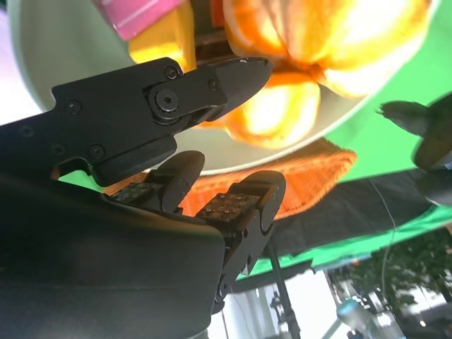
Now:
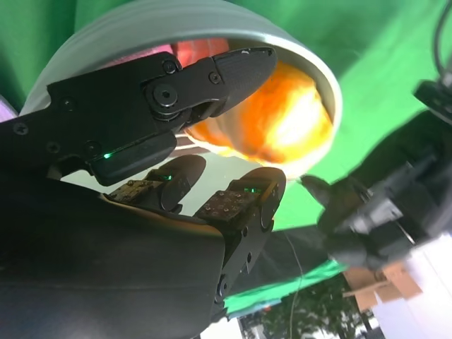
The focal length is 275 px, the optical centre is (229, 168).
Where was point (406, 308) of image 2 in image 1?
out of view
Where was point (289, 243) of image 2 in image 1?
[377, 193]
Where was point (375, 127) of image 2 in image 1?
out of view
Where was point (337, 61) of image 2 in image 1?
out of view
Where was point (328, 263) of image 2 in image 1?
[427, 215]
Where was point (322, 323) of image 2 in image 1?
[421, 281]
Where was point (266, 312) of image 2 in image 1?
[355, 267]
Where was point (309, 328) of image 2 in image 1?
[405, 285]
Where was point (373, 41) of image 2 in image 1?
out of view
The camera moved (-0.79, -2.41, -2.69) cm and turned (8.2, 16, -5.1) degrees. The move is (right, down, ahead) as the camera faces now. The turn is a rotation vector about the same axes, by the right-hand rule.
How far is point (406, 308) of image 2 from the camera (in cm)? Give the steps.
Same point in image 1: out of view, so can't triangulate
Depth by eye ≈ 206.1 cm
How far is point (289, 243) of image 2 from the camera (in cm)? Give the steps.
Same point in image 1: (377, 193)
Lens distortion: small
With the camera's turn undone = (377, 193) rotated by (-8.2, -16, 5.1) degrees = (287, 238)
Disparity in y = 238 - 243 = -5 px, too small to triangulate
Depth by eye ≈ 106.8 cm
